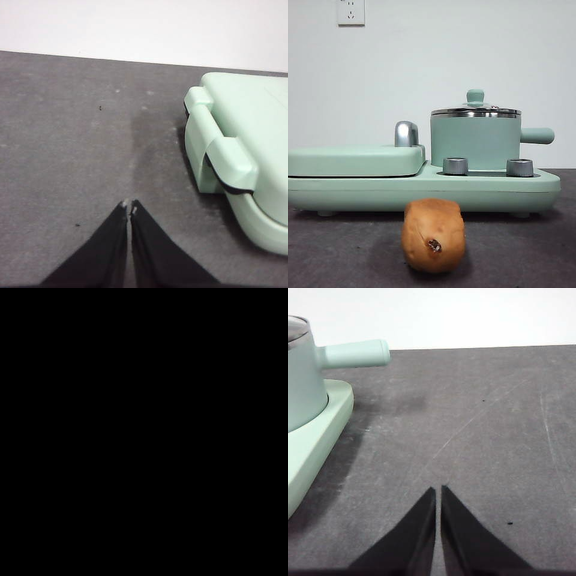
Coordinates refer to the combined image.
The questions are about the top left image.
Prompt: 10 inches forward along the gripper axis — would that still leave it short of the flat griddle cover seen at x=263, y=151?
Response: no

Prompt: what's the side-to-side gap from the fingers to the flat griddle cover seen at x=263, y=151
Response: 4.4 inches right

